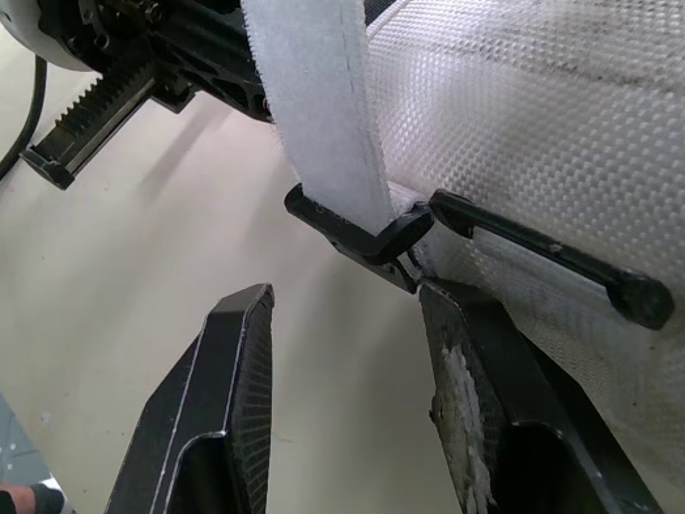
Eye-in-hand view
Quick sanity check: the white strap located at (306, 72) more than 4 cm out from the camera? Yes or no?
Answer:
Yes.
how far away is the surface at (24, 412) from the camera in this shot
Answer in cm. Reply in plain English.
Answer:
That's 16.2 cm.
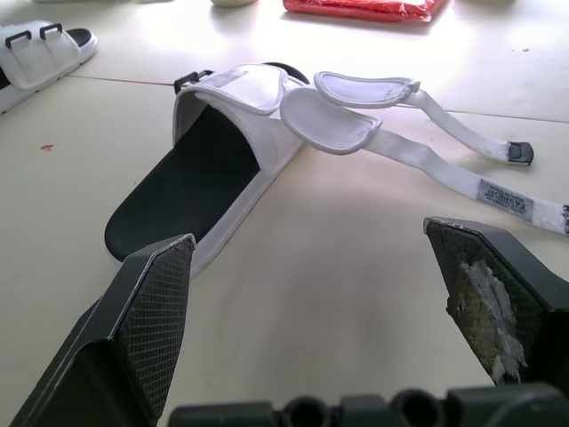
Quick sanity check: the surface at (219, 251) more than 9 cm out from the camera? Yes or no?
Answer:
Yes.
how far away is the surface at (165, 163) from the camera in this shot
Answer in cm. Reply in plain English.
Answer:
That's 24.2 cm.
